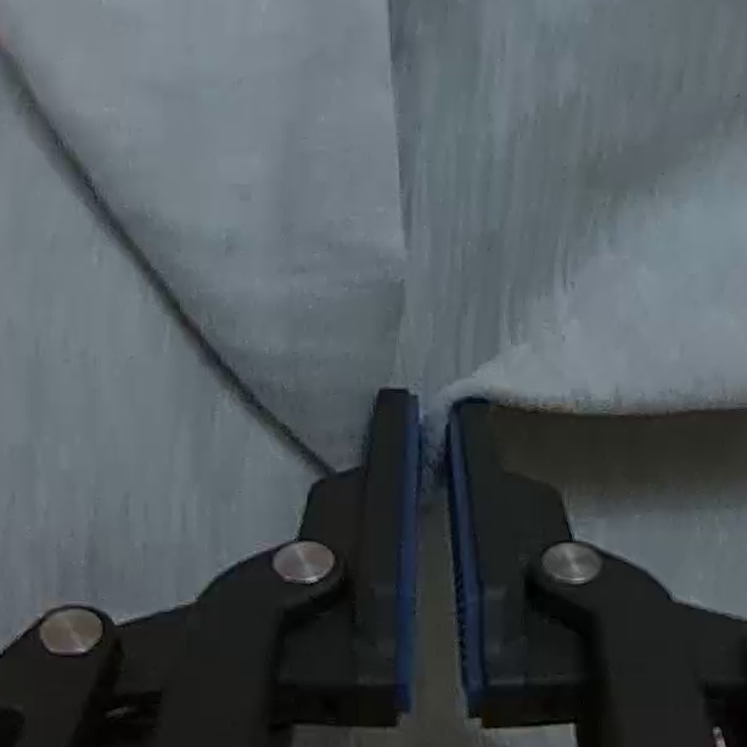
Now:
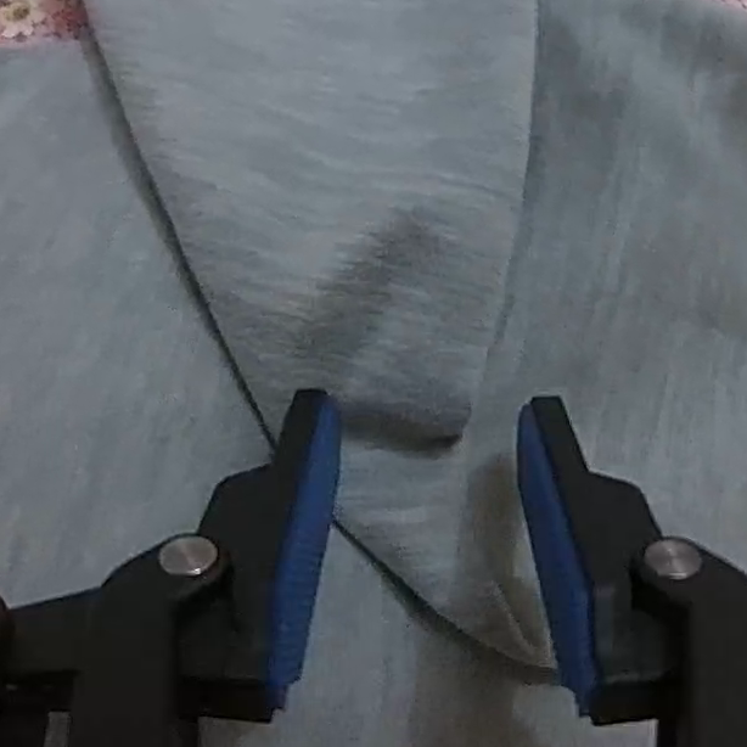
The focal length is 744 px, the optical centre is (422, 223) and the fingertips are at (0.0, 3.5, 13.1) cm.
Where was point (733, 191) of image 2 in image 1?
[597, 68]
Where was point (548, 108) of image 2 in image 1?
[411, 13]
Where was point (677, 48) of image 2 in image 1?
out of view
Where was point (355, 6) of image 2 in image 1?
out of view
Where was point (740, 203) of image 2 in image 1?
[606, 78]
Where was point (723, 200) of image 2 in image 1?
[589, 75]
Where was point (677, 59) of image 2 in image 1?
out of view
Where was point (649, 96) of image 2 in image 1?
out of view
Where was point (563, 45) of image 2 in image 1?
out of view
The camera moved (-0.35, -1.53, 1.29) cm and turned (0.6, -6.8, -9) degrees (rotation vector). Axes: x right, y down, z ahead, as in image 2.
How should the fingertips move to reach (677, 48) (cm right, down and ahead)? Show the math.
Same point in image 1: out of view, so can't triangulate
Depth ≈ 15.3 cm
Right of the camera ≈ 5.6 cm
Down from the camera ≈ -3.8 cm
From the fingertips = (right, down, depth) − fingertips = (5.6, -3.8, 15.3) − (0.0, 3.5, 13.1) = (5.6, -7.3, 2.2) cm
Between the fingers? no
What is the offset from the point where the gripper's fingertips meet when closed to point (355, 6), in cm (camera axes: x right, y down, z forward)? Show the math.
Same point in image 1: out of view, so can't triangulate
Depth ≈ 14.7 cm
Right of the camera = (x − centre x) × depth / focal length = (355 − 422) × 14.7 / 744 = -1.3 cm
Down from the camera = (y − centre y) × depth / focal length = (6 − 223) × 14.7 / 744 = -4.3 cm
From the fingertips = (right, down, depth) − fingertips = (-1.3, -4.3, 14.7) − (0.0, 3.5, 13.1) = (-1.3, -7.8, 1.6) cm
Between the fingers? no
